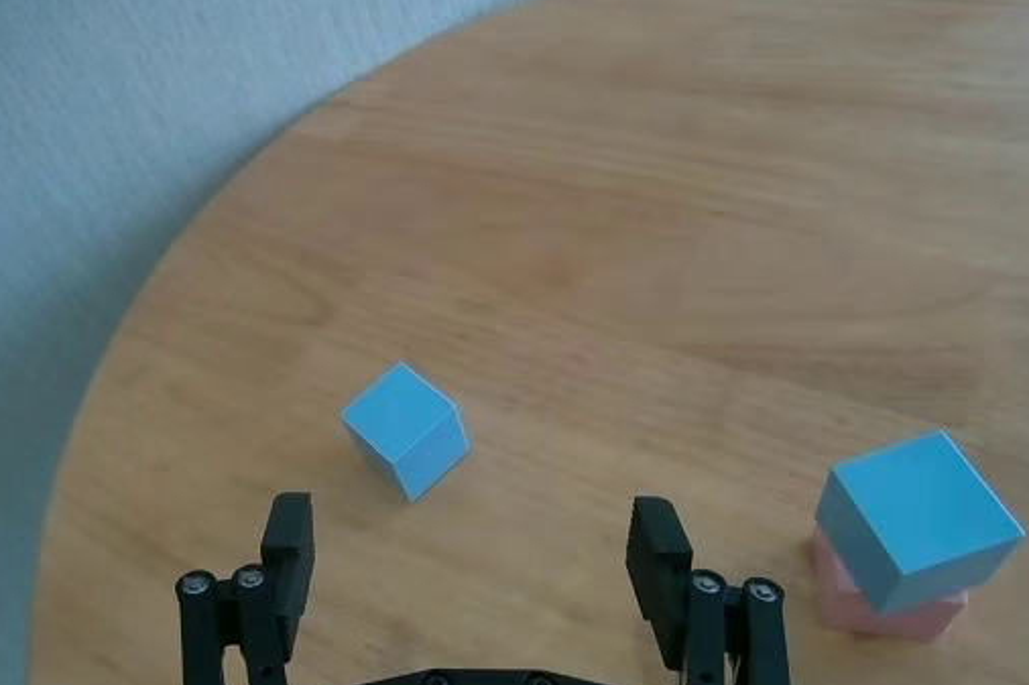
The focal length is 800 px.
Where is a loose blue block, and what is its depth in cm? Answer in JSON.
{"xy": [405, 425], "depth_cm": 27.4}
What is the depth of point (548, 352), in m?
0.318
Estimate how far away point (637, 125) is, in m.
0.395
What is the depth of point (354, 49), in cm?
46.6
